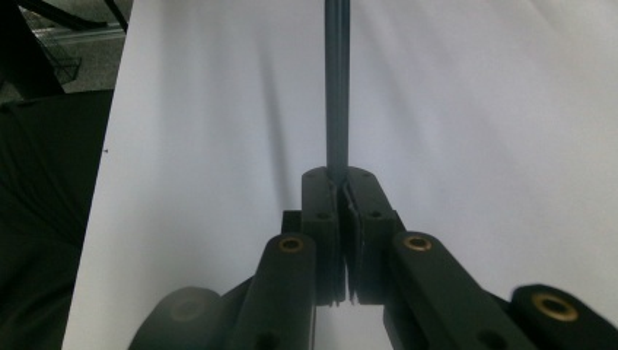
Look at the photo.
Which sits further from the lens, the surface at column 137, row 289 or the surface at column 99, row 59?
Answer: surface at column 99, row 59
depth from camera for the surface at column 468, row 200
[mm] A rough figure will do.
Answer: 164
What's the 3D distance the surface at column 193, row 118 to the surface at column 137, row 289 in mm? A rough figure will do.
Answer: 97
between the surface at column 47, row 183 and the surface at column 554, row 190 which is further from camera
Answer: surface at column 47, row 183
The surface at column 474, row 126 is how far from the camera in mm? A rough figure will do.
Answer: 186
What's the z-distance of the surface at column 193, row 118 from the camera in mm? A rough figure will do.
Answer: 189
